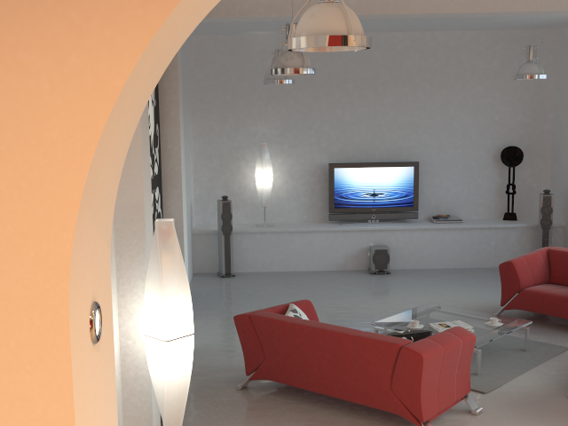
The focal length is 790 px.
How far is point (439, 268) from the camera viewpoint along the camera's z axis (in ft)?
38.8

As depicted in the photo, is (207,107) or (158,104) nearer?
(158,104)

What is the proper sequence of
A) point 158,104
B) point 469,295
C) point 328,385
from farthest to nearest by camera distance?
point 469,295 → point 158,104 → point 328,385

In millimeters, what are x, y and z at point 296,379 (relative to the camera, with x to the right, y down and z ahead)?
(104, 1367, 6442)

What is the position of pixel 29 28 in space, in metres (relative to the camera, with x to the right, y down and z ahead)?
(-0.51, -0.37, 1.56)

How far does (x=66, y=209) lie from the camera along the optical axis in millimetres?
1606

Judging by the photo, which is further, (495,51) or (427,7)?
(495,51)

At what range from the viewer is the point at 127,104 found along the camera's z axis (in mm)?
1748

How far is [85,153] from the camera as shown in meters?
1.59

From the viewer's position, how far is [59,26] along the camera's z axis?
5.11 ft

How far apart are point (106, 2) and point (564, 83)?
11244 mm

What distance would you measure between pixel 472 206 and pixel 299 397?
21.4 feet

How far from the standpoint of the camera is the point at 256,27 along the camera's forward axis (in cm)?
1080

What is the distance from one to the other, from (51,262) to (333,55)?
1068cm

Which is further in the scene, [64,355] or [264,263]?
[264,263]

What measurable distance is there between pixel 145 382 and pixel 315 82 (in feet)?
25.0

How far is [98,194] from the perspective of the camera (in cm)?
180

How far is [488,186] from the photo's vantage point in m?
12.3

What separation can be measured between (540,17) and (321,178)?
12.6 ft

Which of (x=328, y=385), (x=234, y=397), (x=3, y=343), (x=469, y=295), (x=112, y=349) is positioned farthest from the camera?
(x=469, y=295)

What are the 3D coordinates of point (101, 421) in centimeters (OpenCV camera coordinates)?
(-46, 53, 196)

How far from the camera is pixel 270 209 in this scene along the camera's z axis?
481 inches

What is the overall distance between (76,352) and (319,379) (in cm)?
475
